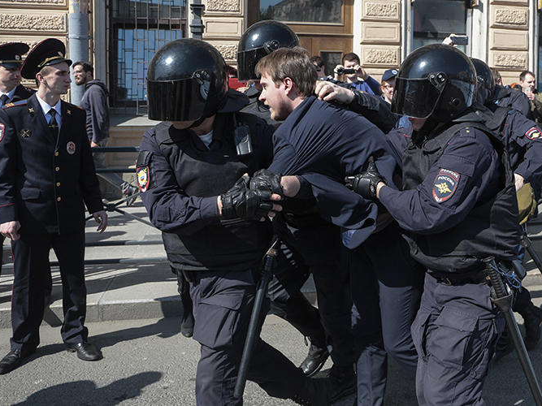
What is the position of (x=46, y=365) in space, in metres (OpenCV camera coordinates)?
(-1.42, 1.03, 3.99)

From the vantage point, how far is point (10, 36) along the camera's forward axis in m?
9.59

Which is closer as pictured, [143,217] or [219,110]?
[219,110]

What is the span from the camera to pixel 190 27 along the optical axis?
7865mm

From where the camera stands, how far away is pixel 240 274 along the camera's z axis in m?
2.77

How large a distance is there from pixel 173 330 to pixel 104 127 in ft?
14.8

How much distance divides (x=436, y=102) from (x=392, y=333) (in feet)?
3.60

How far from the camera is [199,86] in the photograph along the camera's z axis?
8.77 ft

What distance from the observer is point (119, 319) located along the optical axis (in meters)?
4.89

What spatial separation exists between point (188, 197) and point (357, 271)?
1.01 meters

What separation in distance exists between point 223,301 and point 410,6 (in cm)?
954

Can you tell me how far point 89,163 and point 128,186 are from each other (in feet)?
11.8

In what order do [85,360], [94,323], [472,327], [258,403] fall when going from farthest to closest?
[94,323] → [85,360] → [258,403] → [472,327]

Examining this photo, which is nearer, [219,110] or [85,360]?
[219,110]

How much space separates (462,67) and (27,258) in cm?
291

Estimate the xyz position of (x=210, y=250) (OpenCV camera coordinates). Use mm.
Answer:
(-265, 207, 2745)

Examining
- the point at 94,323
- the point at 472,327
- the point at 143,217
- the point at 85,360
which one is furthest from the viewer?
the point at 143,217

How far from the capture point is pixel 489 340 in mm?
2550

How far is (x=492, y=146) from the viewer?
8.53 feet

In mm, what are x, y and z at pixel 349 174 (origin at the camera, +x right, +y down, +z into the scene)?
(364, -135, 2949)

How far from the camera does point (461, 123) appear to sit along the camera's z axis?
8.67ft

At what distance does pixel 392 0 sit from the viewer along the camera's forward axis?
429 inches

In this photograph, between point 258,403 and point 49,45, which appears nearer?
point 258,403
